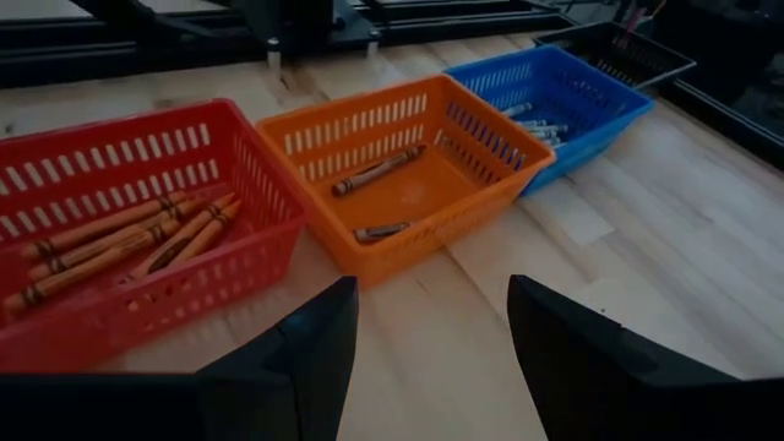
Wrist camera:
Query: With sorted(objs, key=lambda o: -o.x), would the crayon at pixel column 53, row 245 appear before or after a detection at the image's centre column?
Result: after
Query: If the crayon were pushed sideways toward the image's middle, would it go left or right?
Result: right
Query: Placing a thin print of this photo face down on a lightbox and looking down through the paper, which side would the red basket at pixel column 80, row 172 appear on: left or right?
Result: right
